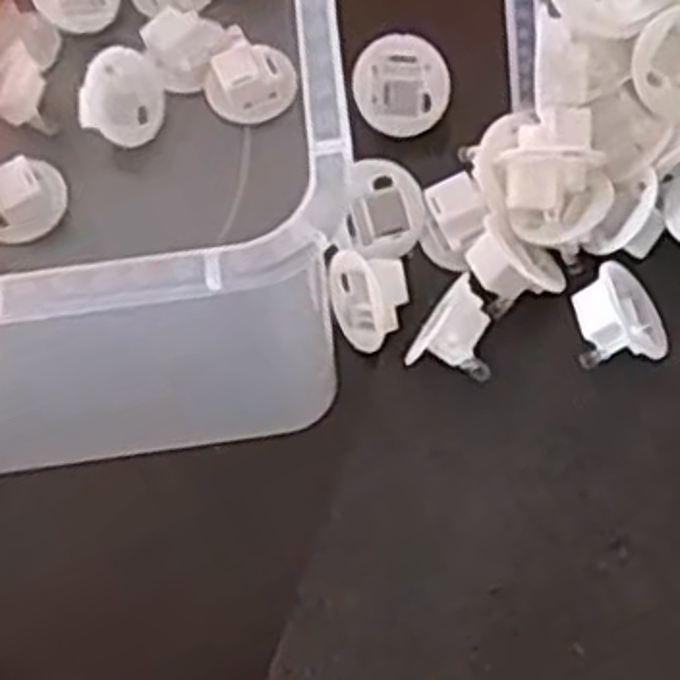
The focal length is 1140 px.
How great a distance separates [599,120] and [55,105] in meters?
0.21

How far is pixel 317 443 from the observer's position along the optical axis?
1.190ft

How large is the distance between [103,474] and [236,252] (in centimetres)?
16.0

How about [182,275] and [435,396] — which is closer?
[182,275]

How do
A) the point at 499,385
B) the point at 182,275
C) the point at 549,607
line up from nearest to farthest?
1. the point at 182,275
2. the point at 549,607
3. the point at 499,385

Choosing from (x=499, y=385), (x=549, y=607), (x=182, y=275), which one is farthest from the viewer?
(x=499, y=385)

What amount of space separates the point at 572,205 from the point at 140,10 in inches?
7.78

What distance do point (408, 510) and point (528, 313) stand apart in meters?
0.07

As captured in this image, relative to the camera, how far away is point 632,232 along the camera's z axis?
1.173 feet

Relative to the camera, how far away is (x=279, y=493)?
0.36 metres

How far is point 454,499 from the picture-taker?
341 millimetres

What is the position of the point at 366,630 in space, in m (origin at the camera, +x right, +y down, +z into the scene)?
(0.008, 0.085, 0.328)

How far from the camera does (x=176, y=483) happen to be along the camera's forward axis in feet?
1.20

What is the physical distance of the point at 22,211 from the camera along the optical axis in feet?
1.37

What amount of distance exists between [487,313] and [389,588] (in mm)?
90

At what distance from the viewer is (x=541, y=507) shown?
336mm

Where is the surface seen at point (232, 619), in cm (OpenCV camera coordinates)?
(-3.1, 8.2, 33.6)

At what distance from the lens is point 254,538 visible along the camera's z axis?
1.149 feet

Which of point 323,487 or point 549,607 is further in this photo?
point 323,487

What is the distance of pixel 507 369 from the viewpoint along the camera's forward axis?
1.164ft

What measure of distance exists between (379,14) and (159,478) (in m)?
0.23

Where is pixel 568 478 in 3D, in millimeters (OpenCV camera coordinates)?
(69, 42, 338)
